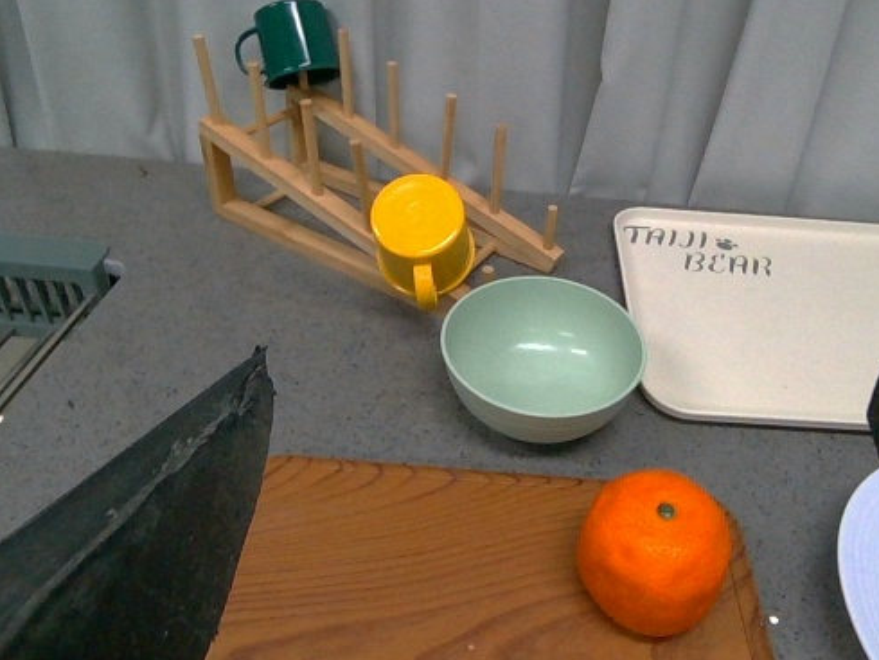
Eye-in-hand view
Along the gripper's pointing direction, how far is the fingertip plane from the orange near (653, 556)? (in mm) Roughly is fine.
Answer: About 135mm.
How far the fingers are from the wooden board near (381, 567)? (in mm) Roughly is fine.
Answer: About 325mm.
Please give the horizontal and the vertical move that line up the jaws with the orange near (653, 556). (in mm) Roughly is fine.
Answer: Right: 61mm, down: 218mm.
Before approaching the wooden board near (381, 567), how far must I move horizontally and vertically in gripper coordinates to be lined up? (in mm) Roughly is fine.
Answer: Left: 72mm, down: 269mm.
